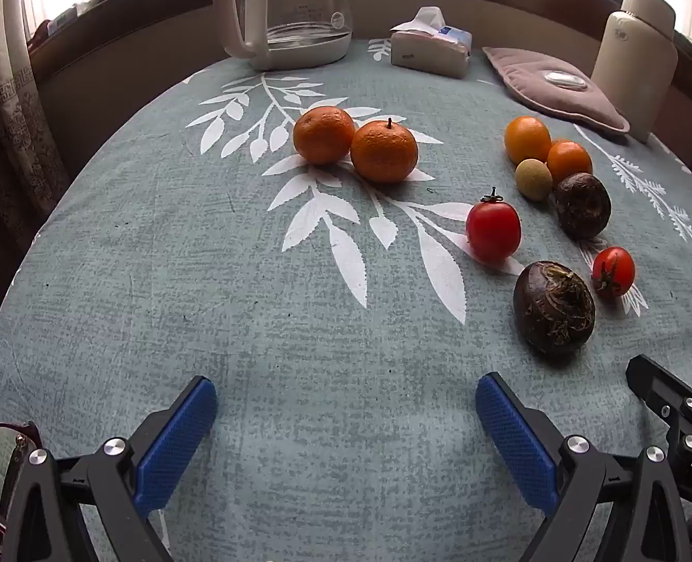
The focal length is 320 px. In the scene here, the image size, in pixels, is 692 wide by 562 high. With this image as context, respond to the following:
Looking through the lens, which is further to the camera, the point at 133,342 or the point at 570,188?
the point at 570,188

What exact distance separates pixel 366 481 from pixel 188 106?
0.33 meters

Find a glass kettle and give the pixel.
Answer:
(292, 6)

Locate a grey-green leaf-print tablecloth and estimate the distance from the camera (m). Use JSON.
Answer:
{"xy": [245, 266], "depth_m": 0.145}

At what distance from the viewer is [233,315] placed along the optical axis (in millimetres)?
129

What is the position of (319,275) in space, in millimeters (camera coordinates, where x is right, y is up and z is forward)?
(-12, 3, 142)

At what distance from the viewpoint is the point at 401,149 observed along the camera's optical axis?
0.16 metres

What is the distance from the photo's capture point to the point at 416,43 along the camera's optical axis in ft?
0.98

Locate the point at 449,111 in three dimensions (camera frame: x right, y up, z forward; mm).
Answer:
(90, 149, 242)

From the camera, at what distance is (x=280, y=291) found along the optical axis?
13.7cm

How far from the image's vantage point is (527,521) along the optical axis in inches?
2.95

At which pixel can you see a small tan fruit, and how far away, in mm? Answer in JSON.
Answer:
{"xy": [534, 180], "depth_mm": 167}

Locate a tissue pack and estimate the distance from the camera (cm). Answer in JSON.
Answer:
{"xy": [432, 45], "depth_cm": 29.2}

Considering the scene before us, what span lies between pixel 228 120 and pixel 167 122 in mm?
70

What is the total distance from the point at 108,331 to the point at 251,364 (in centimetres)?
7.8

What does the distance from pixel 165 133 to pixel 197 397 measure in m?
0.24

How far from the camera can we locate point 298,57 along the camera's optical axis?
32.6cm

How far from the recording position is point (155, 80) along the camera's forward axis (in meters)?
0.49

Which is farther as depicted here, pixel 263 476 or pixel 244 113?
pixel 244 113

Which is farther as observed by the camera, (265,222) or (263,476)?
(265,222)

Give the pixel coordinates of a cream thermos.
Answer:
(636,53)

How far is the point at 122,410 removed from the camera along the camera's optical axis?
0.10 metres
